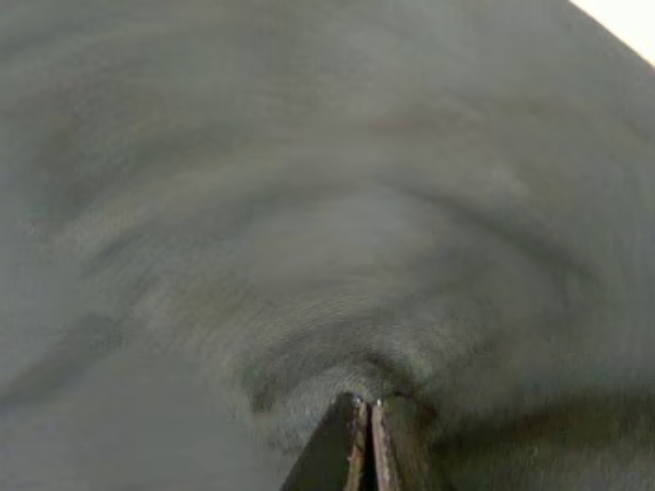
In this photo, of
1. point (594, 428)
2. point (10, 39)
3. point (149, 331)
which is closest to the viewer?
point (594, 428)

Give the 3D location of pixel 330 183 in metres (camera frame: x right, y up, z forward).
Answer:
(0.001, 0.016, 0.156)

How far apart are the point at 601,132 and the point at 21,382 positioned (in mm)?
158

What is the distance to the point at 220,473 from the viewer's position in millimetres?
142

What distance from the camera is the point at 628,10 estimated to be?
0.155m

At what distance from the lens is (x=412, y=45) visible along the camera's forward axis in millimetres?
162

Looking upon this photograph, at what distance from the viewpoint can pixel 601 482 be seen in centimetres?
13.0

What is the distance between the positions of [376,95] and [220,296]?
66mm

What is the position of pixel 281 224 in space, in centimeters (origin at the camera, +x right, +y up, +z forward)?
(-1.1, 0.6, 15.5)

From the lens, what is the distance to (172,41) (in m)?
0.172

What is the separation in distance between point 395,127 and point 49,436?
0.374 feet

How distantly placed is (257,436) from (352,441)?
2.76 inches

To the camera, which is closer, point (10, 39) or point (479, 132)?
point (479, 132)

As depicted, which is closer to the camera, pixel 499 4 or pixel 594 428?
pixel 594 428

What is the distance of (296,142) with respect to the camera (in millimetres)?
159

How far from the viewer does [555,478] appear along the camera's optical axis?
5.15 inches

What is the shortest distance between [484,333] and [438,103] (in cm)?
6.1

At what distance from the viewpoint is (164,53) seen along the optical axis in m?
0.171

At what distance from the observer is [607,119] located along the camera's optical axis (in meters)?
0.150

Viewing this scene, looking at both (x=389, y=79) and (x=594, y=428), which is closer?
(x=594, y=428)

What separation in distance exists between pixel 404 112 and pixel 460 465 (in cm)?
8.7

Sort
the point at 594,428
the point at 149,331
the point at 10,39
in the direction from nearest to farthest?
1. the point at 594,428
2. the point at 149,331
3. the point at 10,39

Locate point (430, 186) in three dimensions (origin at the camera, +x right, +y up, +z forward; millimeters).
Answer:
(26, 15, 152)
